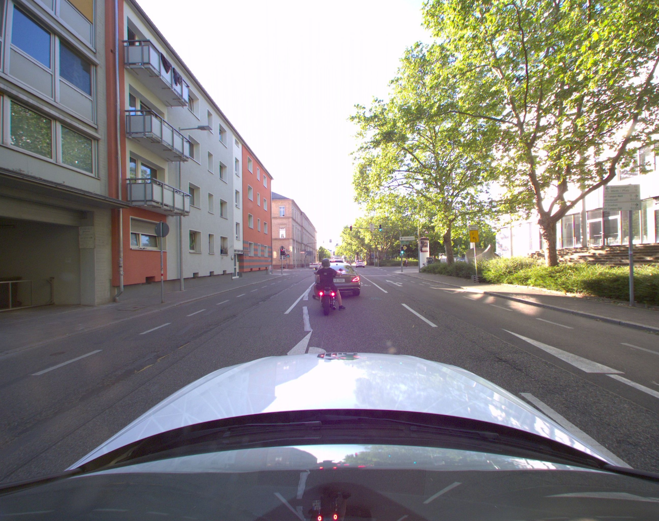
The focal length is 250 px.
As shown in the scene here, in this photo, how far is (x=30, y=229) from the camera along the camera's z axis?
907cm

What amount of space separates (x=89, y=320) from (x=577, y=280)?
16.1 metres

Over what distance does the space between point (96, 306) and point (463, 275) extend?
19.5 m

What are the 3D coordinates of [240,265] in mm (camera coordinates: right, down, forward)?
(-8436, 582, 22323)

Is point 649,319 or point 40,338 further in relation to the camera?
point 649,319

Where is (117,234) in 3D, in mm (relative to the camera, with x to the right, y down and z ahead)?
(-8424, -950, 9589)

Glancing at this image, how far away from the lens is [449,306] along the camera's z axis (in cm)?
794

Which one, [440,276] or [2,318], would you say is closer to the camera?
[2,318]

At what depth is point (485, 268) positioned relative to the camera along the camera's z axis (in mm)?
14707

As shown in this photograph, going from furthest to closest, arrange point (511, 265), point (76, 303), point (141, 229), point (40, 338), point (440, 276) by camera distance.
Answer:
point (440, 276) → point (511, 265) → point (141, 229) → point (76, 303) → point (40, 338)

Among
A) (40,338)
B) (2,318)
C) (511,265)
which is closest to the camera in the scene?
(40,338)

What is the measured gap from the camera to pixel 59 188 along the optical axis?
22.7 ft

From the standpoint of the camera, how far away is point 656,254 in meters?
12.6

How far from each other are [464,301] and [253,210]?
2179cm

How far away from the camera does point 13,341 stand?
5250 mm

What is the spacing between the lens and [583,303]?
7.76 metres

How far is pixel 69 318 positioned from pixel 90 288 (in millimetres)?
2218

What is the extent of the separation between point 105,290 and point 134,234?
286cm

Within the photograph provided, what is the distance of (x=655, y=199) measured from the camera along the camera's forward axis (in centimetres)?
1699

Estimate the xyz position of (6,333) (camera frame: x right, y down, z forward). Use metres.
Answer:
(-7.52, 1.69, 5.67)

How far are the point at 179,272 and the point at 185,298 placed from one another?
10.7 ft

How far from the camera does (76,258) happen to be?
9.05 m

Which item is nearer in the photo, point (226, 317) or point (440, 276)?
point (226, 317)
